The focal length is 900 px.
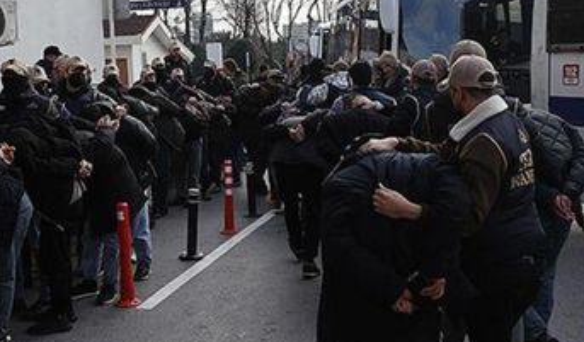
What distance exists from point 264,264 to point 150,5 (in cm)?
1678

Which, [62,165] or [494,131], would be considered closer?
[494,131]

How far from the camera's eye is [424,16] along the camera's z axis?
12751 millimetres

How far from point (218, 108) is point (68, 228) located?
592 cm

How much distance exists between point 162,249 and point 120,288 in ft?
7.00

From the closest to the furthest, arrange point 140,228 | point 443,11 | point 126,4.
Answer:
point 140,228 → point 443,11 → point 126,4

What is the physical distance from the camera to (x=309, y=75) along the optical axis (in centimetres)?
976

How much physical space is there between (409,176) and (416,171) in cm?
3

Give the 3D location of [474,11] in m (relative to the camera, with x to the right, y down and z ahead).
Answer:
(2.57, -2.26, 12.68)

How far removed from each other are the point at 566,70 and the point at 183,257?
4.26m

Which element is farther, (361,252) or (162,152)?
(162,152)

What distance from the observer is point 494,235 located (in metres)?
3.75

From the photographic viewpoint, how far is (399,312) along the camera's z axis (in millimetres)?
3633

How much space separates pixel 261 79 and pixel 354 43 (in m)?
4.67

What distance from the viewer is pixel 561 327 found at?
6331 millimetres

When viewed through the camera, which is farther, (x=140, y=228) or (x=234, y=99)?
(x=234, y=99)

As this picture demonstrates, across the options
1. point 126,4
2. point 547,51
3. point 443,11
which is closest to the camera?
point 547,51

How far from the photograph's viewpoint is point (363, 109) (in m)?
6.94

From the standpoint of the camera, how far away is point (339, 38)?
20.8m

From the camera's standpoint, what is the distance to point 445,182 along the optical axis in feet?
11.6

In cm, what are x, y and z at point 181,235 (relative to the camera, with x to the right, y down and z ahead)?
(-124, 72, 1002)

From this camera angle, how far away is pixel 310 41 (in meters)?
27.7

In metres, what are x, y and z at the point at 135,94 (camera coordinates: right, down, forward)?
(-1.83, -0.89, 10.45)
